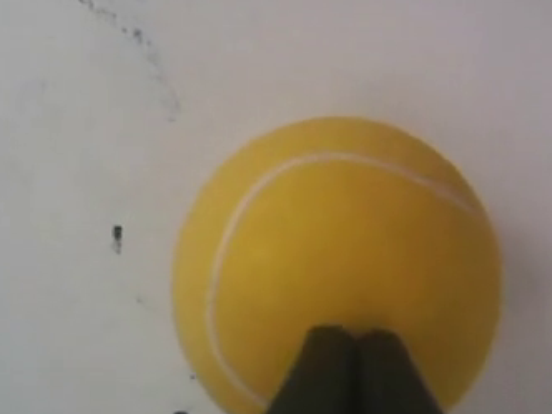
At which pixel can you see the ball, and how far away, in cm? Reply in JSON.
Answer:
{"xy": [331, 246], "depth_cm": 12.7}

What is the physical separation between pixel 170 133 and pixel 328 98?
0.034 m

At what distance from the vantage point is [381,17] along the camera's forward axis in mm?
171

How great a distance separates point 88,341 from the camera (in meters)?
0.182

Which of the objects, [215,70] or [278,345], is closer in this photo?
[278,345]

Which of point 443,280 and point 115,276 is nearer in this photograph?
point 443,280

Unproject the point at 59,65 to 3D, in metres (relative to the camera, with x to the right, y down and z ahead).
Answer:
(-0.045, -0.030, 0.175)

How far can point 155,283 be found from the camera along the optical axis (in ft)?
0.591

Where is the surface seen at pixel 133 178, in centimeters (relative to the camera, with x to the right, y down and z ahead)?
(-3.0, -0.6, 17.8)

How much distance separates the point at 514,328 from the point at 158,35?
9.9 centimetres

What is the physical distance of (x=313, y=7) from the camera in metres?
0.171

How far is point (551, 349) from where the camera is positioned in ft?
0.585

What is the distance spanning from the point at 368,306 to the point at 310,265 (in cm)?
1.1

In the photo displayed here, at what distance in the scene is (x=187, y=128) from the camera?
0.577 feet

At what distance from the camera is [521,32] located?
170 millimetres

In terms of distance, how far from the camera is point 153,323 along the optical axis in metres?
0.181

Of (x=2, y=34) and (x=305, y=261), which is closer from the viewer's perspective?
(x=305, y=261)
